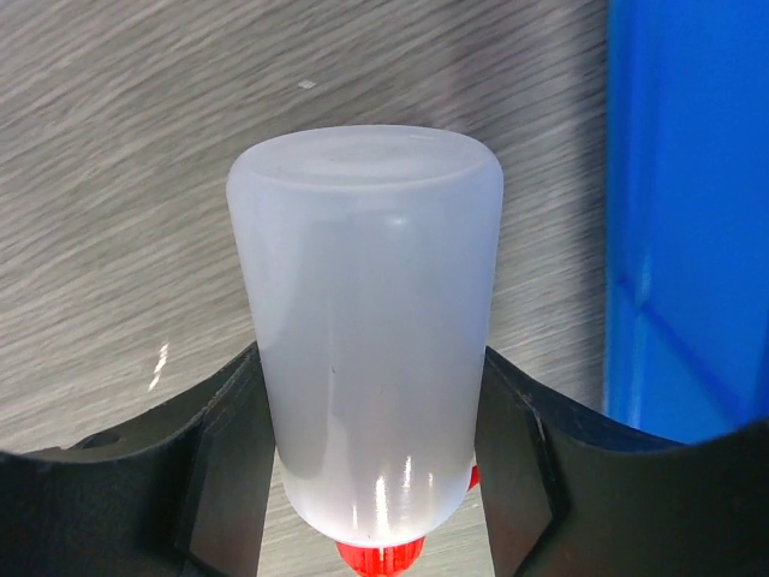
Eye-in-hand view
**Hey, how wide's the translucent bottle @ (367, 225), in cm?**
5.1 cm

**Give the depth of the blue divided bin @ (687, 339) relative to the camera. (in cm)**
10.7 cm

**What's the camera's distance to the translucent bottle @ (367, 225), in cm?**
8.0 cm

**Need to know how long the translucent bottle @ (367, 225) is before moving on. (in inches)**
4.1 in

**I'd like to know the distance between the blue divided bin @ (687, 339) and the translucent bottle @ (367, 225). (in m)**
0.081 m

